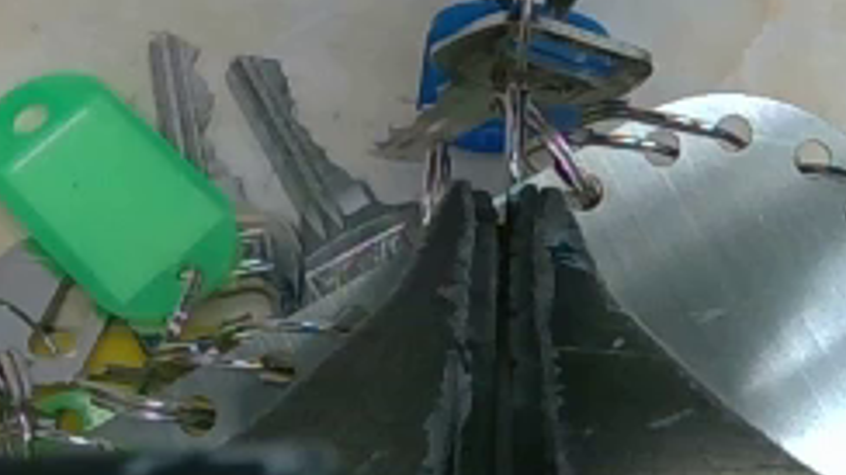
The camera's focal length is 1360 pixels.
With a barrier placed midway between the blue-headed key at pixel <521, 60> and the green tag at pixel <109, 199>, which side of it in the image, left or right, would the arm reach to grab the green tag at pixel <109, 199>?
a) left b) right
a)
If a tool sweeps the green tag at pixel <109, 199> leftward in the camera image, does the green tag at pixel <109, 199> get closer to the blue-headed key at pixel <521, 60>?
a) no b) yes
a)
Suppose the picture is drawn on a screen starting at its bottom row. Which shows up first, the blue-headed key at pixel <521, 60> or the green tag at pixel <109, 199>?
a) the green tag b) the blue-headed key
a)
